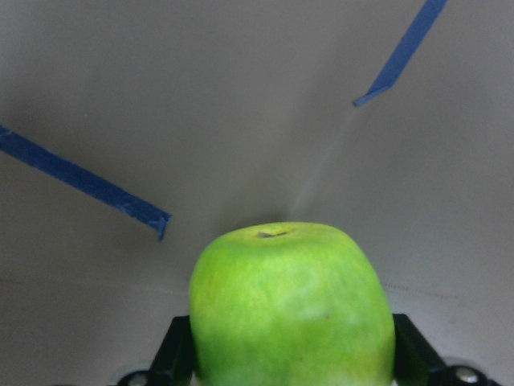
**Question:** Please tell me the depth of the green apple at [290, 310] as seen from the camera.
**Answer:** Approx. 12.9 cm.

